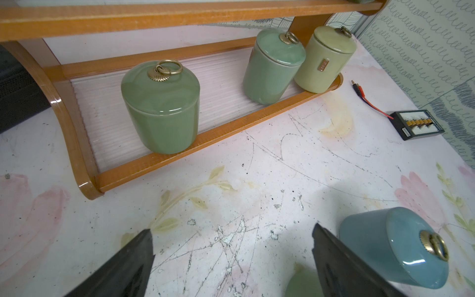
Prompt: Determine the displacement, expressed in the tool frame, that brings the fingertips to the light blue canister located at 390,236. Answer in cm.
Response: Go 17.2 centimetres right, 8.0 centimetres down and 5.8 centimetres forward.

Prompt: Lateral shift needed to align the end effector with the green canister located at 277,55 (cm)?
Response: About 6.1 centimetres right, I think.

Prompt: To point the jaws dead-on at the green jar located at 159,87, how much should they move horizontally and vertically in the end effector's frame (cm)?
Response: In the gripper frame, pointing the fingers straight at the green jar located at 159,87 calls for a shift of 7.0 centimetres left and 6.2 centimetres up.

